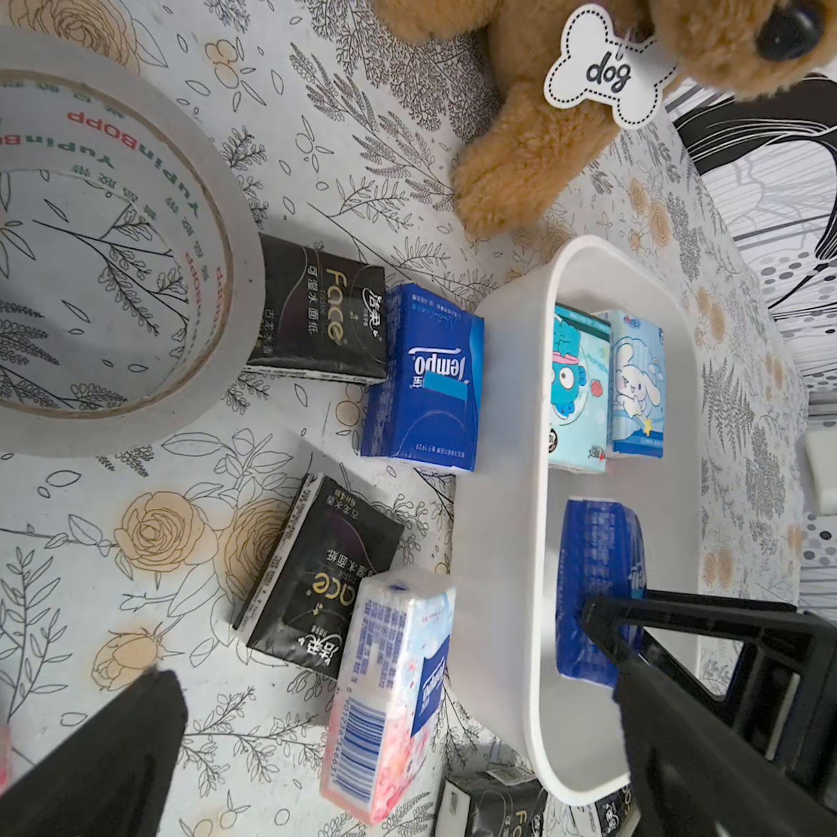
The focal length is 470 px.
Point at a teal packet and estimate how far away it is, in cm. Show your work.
Location: (579, 391)
Edges: (578, 470), (582, 311)
Span in pixels = √((582 − 578)² + (470 − 311)²) = 159 px
Physical span ≈ 7.2 cm
Depth = focal length × physical span / span in pixels = 470 × 7.2 / 159 = 21.3 cm
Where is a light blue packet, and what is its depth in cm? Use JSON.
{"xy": [635, 383], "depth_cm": 25.4}
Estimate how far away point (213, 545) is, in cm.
17.8
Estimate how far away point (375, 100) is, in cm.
23.8
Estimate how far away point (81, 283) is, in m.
0.157
